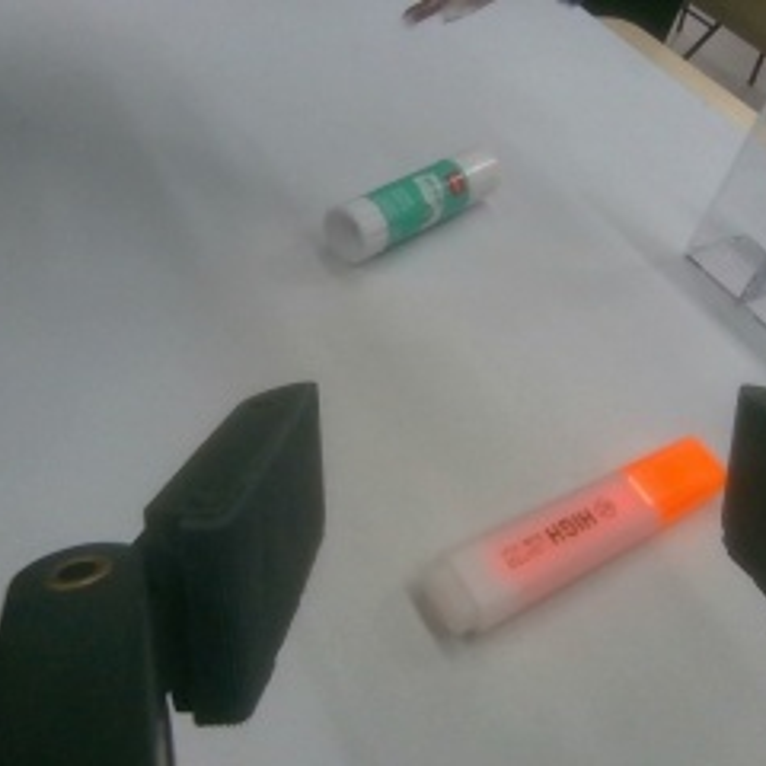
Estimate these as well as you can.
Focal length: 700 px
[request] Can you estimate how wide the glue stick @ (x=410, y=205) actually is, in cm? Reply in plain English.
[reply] A gripper closing on the glue stick @ (x=410, y=205) needs an opening of about 2.5 cm.
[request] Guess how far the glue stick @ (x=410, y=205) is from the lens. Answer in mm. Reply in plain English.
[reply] The glue stick @ (x=410, y=205) has a depth from the camera of 303 mm.
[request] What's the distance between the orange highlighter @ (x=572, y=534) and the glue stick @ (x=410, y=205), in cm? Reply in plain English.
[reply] Taking depth into account, the orange highlighter @ (x=572, y=534) and the glue stick @ (x=410, y=205) are 16.2 cm apart.
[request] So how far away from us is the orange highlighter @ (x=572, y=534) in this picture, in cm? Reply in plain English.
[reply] Looking through the camera, the orange highlighter @ (x=572, y=534) is about 21.5 cm away.
